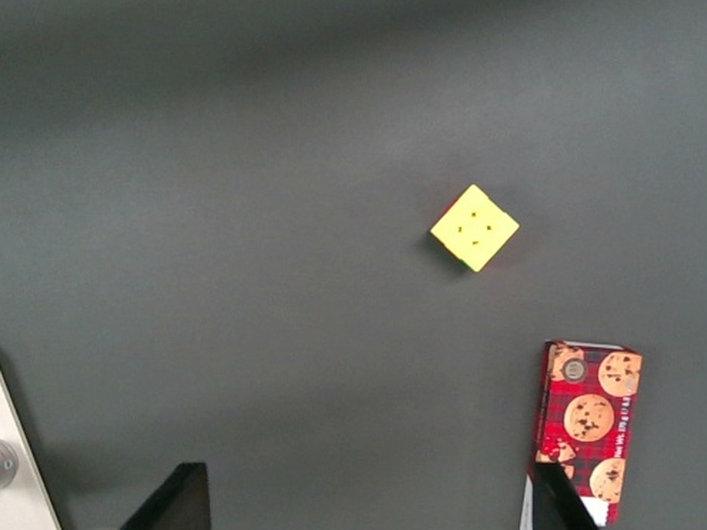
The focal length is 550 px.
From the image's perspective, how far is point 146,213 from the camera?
55.3 centimetres

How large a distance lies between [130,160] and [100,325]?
166 mm

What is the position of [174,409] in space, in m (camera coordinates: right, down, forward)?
(-0.181, 0.147, 0.571)

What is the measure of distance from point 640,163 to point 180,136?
444 millimetres

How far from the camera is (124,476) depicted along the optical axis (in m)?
0.583

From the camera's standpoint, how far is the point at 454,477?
557 mm

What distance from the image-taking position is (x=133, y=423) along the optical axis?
1.890 feet

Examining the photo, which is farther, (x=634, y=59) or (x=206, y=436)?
(x=206, y=436)

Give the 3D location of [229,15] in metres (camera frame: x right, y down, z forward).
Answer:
(-0.115, -0.233, 0.529)

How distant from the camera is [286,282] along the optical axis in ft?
1.805

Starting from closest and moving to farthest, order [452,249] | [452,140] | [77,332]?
1. [452,249]
2. [452,140]
3. [77,332]

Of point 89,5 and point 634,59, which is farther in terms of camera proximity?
point 89,5

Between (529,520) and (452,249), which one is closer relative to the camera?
(452,249)

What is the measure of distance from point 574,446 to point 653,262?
197 millimetres

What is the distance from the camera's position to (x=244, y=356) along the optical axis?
561 mm

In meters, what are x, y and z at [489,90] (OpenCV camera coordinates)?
(0.129, -0.166, 0.518)

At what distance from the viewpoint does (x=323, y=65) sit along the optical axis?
52.7 centimetres

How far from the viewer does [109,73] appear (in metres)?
0.543

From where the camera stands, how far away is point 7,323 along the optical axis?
1.885 ft

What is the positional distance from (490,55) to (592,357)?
0.301 m

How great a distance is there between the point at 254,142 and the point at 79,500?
415 millimetres

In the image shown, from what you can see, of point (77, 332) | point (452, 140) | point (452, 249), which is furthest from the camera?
point (77, 332)

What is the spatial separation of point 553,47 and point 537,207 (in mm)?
151
